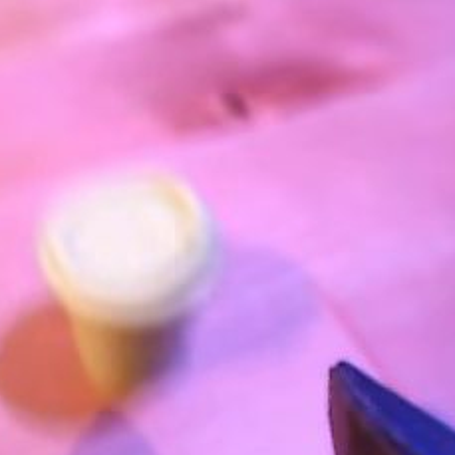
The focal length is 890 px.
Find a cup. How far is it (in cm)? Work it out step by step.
Location: (126, 239)
Opposite edges: (64, 307), (216, 242)
Size in pixels = √((216 - 64)² + (307 - 242)²) = 165 px
Actual size ≈ 2.7 cm
Distance from the camera = focal length × actual size / size in pixels = 890 × 2.7 / 165 = 14.6 cm
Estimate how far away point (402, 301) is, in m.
0.18
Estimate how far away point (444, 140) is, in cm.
20.9
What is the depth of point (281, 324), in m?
0.17
